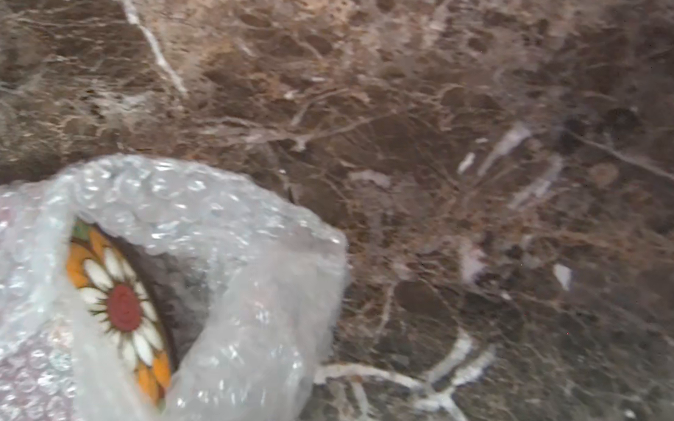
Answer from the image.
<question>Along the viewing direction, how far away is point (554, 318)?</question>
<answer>159 mm.</answer>
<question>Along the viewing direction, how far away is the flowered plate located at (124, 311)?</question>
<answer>131 mm.</answer>
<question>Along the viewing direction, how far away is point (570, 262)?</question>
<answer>160 mm.</answer>
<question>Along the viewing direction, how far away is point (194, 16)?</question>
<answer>173 mm.</answer>
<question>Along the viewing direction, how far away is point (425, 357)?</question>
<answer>160 mm.</answer>
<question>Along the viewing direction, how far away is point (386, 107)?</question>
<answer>167 mm.</answer>
